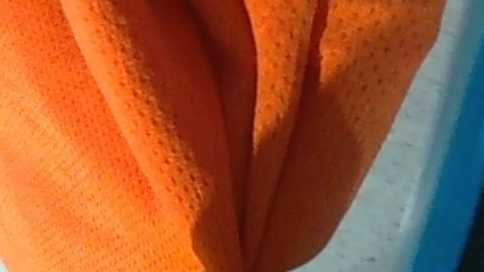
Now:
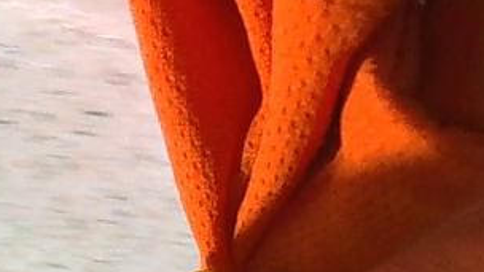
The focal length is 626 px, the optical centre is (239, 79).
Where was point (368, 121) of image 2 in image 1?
moved
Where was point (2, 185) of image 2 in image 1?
out of view
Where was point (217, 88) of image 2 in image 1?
moved
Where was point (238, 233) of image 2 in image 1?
moved
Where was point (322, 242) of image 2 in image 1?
moved
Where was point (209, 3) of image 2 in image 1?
moved
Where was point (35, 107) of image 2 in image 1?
out of view
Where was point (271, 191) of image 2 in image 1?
moved
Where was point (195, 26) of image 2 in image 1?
moved
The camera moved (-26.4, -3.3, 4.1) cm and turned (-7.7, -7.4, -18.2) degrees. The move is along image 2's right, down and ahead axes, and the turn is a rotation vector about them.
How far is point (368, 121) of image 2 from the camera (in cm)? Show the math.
In image 1: it moved, so can't triangulate
Estimated depth: about 8.7 cm
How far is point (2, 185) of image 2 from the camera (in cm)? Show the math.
In image 1: out of view, so can't triangulate
Estimated depth: about 22.0 cm
